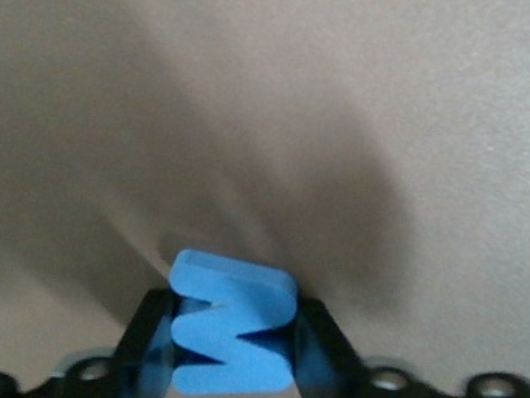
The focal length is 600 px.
How wide should I open the fingers to get around the blue letter?

30 millimetres

How far from the camera would you say the blue letter is?

149 millimetres

